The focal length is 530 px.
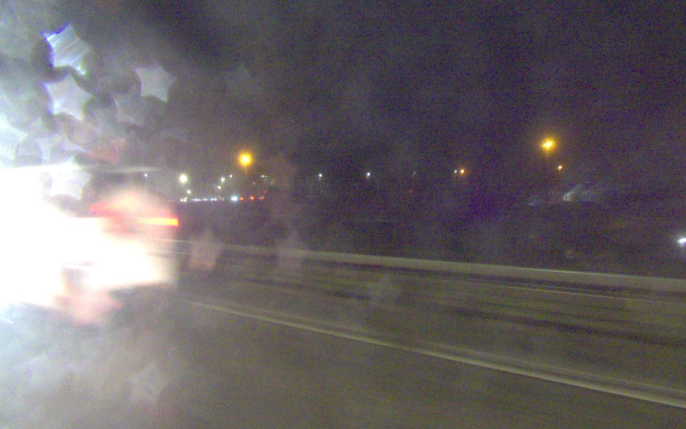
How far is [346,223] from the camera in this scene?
12.4 m

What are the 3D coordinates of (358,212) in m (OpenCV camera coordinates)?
(0.35, -0.04, 12.24)

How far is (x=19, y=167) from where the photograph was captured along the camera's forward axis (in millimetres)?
6110

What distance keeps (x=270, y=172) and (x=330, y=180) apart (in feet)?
6.72

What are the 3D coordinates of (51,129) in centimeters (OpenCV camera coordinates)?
(-314, -89, 549)

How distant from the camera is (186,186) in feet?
20.5

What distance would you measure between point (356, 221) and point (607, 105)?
6.23m

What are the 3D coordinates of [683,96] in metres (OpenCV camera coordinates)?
(6.94, -2.35, 11.20)

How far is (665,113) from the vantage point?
40.0 feet

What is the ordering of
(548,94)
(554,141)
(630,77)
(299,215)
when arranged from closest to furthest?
1. (548,94)
2. (554,141)
3. (630,77)
4. (299,215)

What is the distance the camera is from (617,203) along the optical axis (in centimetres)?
1116

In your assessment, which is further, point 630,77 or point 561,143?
point 630,77

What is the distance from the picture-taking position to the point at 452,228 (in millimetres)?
11705

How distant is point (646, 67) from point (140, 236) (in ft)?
36.7

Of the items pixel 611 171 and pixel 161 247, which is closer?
pixel 161 247

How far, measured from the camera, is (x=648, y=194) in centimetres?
1278

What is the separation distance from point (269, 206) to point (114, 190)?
10529mm

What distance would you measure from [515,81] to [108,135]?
823 centimetres

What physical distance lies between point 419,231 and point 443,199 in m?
2.48

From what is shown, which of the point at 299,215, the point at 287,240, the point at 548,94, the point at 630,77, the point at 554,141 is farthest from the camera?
the point at 299,215

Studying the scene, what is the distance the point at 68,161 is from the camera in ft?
17.5

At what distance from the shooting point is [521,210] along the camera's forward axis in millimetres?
12647

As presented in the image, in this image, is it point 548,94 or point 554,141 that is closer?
point 548,94
